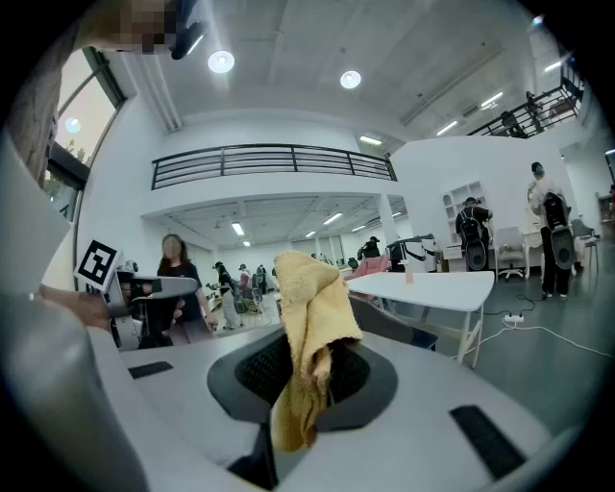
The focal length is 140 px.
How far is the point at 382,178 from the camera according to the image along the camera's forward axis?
3.736m

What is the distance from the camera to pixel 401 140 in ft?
14.497

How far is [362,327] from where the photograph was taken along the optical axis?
24.42 inches

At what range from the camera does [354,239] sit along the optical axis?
678.0 centimetres

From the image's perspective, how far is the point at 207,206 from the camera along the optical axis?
2.785 meters

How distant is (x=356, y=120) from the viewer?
11.931 ft

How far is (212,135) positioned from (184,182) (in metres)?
1.386

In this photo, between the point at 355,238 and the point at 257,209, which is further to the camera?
the point at 355,238

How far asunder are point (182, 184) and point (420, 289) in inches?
136.06

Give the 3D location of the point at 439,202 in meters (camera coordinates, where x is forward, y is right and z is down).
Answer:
(2.559, 3.004, -1.072)

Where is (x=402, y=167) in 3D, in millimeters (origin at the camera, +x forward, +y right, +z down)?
(3401, 2684, -2328)

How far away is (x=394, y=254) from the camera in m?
2.778

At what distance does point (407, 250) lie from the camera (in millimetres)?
2574

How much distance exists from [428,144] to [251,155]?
4.175m

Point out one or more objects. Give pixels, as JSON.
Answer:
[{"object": "cloth", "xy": [308, 308]}]

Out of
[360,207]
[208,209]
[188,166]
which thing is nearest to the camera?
[188,166]

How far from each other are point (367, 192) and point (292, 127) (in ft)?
8.585

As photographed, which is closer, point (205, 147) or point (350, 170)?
point (205, 147)
